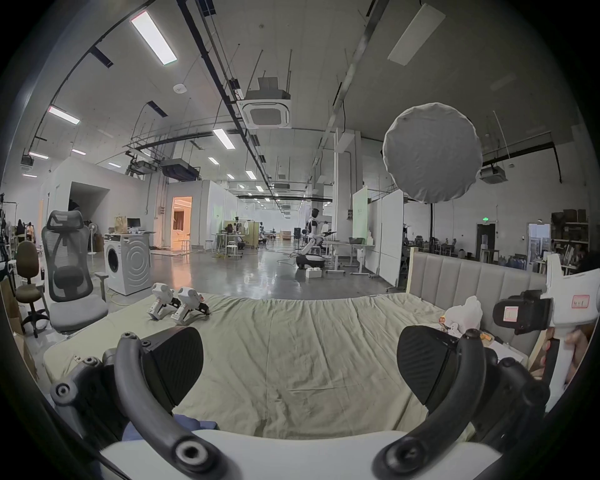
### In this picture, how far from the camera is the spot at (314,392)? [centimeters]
40.0 cm

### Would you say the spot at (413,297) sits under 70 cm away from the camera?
Nope

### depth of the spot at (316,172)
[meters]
7.545 m

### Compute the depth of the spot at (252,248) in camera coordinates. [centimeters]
721.7 cm

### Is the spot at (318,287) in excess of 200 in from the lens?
Nope

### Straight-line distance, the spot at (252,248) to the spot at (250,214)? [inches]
60.1 in

